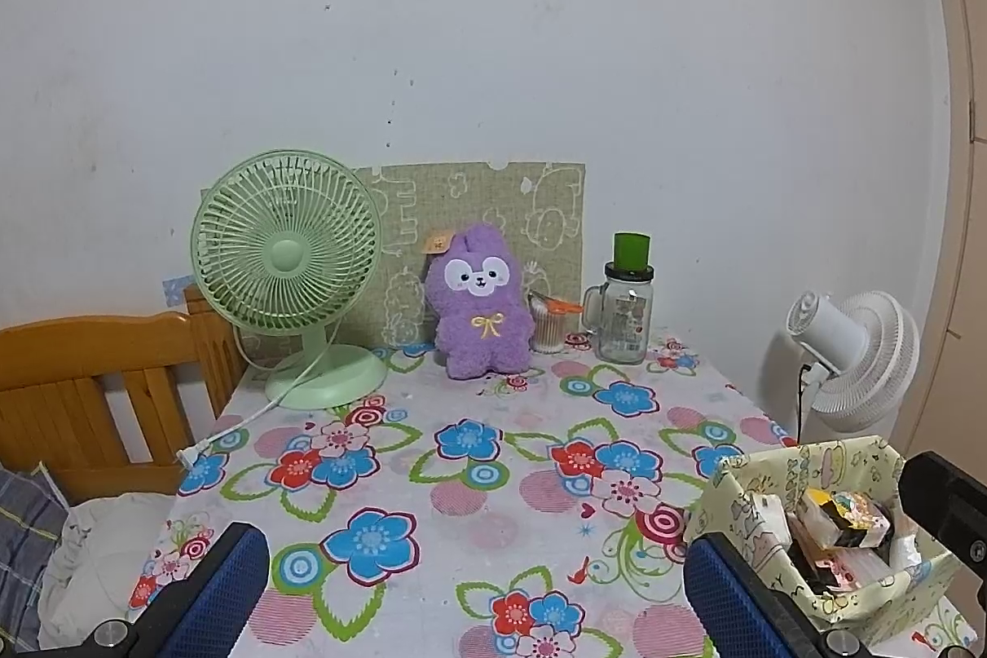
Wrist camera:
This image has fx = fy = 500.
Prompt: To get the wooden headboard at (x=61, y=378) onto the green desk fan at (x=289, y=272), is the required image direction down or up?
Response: up

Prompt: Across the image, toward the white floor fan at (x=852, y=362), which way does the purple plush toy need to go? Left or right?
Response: right

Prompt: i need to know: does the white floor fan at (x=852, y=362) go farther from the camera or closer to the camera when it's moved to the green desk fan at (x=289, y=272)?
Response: closer

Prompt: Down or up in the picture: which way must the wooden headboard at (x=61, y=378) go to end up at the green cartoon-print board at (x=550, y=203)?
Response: up

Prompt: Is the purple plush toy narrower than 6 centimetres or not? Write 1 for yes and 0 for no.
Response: 0

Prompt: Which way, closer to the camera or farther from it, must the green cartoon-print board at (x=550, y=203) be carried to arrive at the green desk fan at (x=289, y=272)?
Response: closer

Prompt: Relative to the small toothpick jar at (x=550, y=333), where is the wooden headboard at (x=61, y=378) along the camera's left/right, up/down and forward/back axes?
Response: 85.7 centimetres to the left / 6.6 centimetres down / 7.3 centimetres back

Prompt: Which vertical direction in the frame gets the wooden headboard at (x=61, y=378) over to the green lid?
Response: up

